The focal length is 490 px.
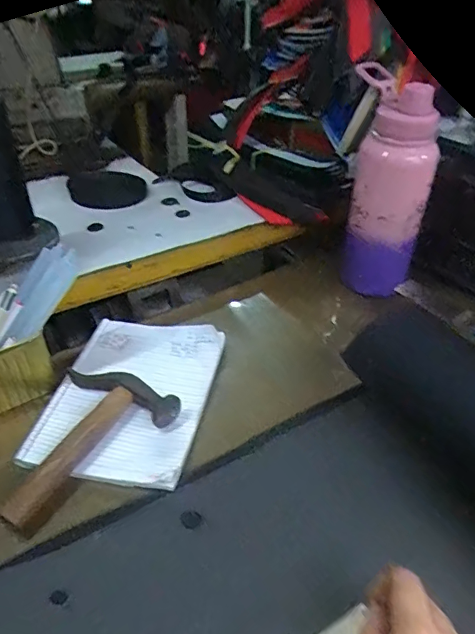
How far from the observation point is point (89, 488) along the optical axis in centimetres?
44.3

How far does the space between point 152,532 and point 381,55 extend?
2.043ft

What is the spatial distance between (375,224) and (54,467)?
17.19 inches

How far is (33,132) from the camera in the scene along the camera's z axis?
752 millimetres

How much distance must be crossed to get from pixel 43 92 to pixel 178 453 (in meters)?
0.584

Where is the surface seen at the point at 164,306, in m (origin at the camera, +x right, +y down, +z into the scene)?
(-0.105, -0.016, 0.701)

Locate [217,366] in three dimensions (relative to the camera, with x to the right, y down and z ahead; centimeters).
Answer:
(-2.2, 5.4, 53.2)

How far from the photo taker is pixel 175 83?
3.429 feet

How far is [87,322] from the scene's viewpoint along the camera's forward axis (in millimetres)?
638

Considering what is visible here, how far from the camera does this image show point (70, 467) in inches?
16.88

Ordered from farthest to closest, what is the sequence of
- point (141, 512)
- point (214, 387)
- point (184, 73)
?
point (184, 73) → point (214, 387) → point (141, 512)

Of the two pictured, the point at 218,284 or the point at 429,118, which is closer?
the point at 429,118

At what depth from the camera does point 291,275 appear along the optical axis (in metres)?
0.753

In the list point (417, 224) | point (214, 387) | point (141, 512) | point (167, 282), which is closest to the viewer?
point (141, 512)

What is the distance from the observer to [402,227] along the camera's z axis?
594 mm

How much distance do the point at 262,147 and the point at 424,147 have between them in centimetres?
29.3

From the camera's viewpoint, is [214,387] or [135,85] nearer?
[214,387]

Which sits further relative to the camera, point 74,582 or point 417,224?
point 417,224

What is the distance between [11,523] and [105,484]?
0.087 metres

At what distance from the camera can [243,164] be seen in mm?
768

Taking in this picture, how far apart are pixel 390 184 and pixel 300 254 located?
0.213 m

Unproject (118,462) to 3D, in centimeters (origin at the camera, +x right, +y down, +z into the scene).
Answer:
(-10.8, 13.3, 44.2)

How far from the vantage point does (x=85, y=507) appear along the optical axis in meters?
0.428
